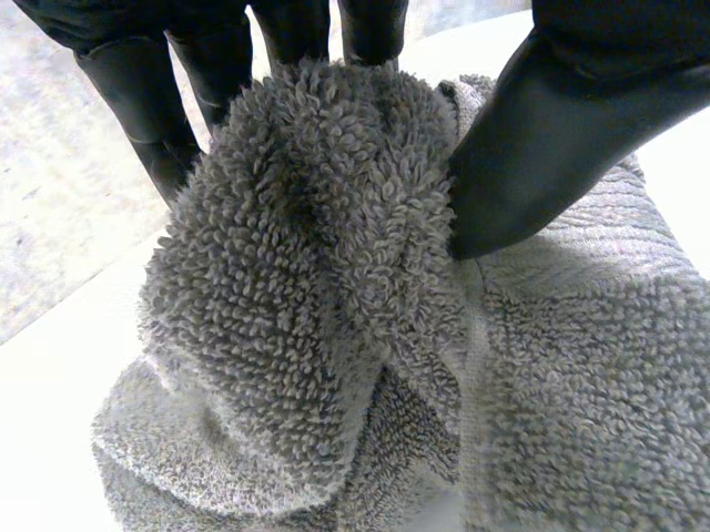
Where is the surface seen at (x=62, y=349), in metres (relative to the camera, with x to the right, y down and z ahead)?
(-0.358, 0.098, 0.526)

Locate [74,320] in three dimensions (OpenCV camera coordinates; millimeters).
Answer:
(-374, 68, 575)

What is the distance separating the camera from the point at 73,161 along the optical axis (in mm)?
619

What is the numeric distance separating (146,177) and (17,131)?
0.549ft

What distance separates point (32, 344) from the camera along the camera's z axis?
1.886 feet

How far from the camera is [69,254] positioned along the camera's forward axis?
63.9 centimetres

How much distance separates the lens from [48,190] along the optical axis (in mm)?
608

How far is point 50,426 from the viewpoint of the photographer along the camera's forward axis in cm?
41.5

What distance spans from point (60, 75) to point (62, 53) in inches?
1.14

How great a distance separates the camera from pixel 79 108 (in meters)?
0.609

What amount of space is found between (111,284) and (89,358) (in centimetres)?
16.5

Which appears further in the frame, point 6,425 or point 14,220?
point 14,220

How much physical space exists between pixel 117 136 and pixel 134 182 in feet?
0.229

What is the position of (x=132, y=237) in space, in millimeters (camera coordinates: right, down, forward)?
(-354, -51, 687)

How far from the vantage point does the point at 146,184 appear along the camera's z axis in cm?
68.4

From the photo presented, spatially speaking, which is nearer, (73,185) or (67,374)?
(67,374)

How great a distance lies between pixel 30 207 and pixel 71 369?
10.48 inches

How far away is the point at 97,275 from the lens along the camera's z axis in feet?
2.183

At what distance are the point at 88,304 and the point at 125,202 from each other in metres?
0.171

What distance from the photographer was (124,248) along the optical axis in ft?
2.242

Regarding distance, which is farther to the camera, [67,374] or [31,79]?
[31,79]
